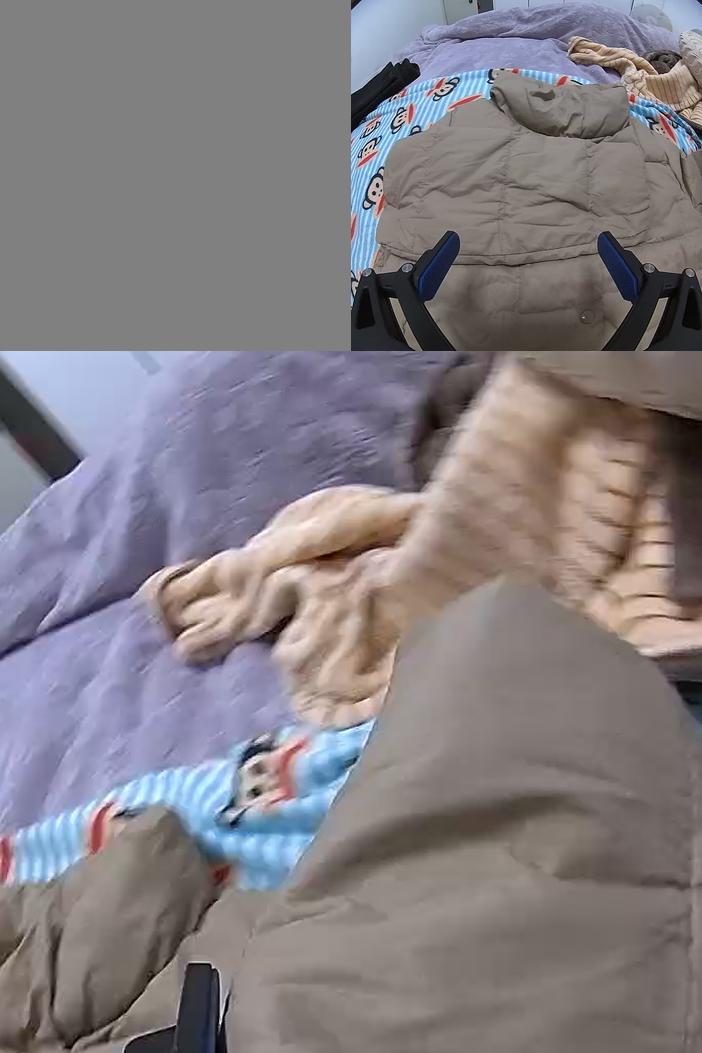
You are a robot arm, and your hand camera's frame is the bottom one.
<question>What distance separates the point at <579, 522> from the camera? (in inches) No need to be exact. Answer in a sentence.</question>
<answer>Seen from the camera, the point at <579, 522> lies at a depth of 15 in.</answer>
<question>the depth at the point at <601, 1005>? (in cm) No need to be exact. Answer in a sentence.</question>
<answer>Measured from the camera, the point at <601, 1005> is 9 cm away.</answer>
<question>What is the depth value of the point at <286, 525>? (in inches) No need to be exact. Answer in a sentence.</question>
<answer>Seen from the camera, the point at <286, 525> lies at a depth of 20 in.</answer>
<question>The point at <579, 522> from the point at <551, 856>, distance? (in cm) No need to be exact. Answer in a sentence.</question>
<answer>Going straight from the point at <579, 522> to the point at <551, 856> covers 32 cm.</answer>
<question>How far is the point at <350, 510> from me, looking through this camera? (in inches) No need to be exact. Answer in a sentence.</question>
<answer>The point at <350, 510> sits 19 in from the camera.</answer>
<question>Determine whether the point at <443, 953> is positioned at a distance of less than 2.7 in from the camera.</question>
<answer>No</answer>
